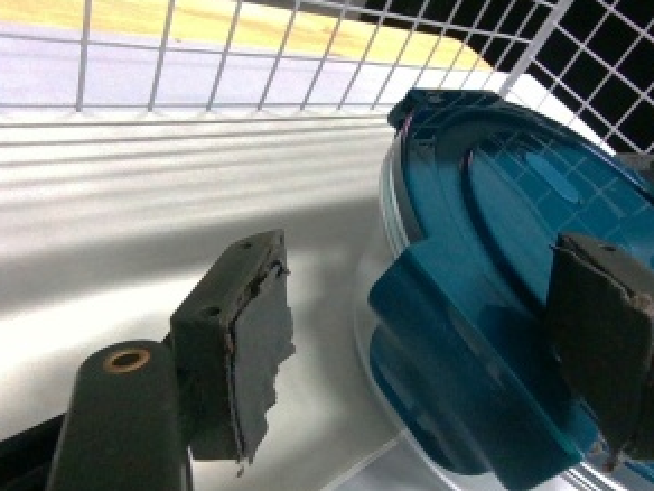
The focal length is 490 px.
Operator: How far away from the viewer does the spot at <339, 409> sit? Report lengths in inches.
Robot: 5.8 inches
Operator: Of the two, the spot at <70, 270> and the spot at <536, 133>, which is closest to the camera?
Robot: the spot at <70, 270>
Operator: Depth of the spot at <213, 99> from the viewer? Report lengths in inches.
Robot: 9.0 inches
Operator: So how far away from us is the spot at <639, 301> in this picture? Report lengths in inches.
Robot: 2.6 inches
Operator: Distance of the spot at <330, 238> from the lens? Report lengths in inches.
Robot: 7.7 inches
